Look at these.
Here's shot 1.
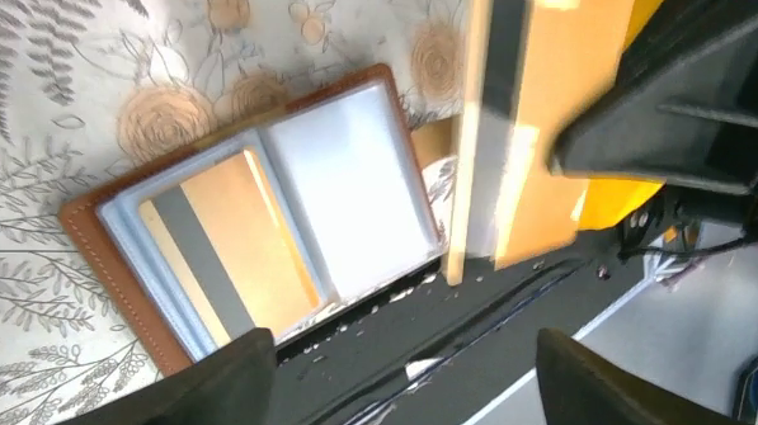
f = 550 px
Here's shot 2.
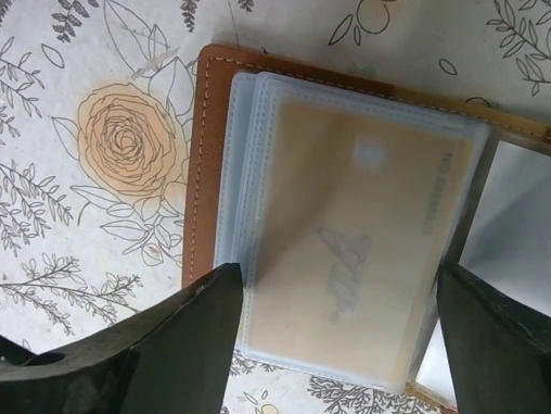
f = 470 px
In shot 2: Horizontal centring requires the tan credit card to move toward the left.
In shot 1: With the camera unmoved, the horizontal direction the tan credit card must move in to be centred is right.
